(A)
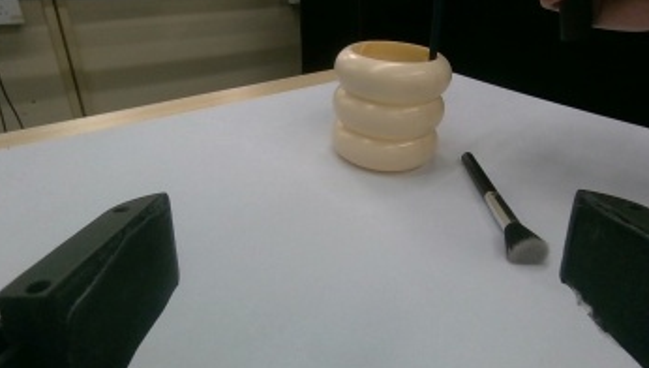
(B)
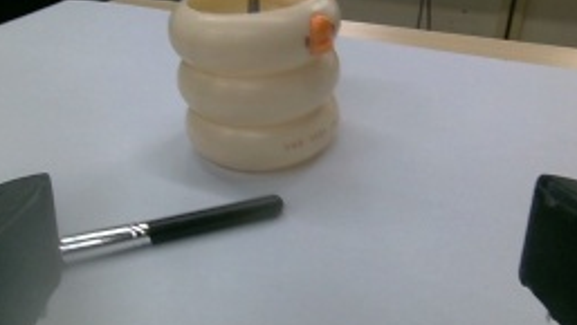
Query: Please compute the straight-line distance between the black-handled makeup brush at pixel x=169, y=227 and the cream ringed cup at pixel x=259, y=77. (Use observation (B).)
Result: 9.6 centimetres
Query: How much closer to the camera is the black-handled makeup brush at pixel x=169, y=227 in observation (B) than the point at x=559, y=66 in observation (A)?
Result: 64.6 centimetres
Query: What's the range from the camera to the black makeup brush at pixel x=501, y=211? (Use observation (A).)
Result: 30.4 centimetres
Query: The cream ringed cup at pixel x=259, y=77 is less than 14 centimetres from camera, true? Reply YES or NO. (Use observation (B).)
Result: NO
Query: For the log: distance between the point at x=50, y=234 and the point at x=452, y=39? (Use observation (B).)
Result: 52.0 centimetres
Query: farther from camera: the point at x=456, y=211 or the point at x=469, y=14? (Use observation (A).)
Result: the point at x=469, y=14
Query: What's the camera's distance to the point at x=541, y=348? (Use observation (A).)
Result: 21.4 centimetres
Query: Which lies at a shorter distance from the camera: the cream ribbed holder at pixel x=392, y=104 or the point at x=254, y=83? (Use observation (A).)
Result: the cream ribbed holder at pixel x=392, y=104
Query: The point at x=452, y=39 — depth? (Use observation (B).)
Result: 53.3 centimetres
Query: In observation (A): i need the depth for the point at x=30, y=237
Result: 26.4 centimetres
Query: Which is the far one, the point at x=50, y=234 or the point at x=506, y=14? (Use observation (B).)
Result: the point at x=506, y=14
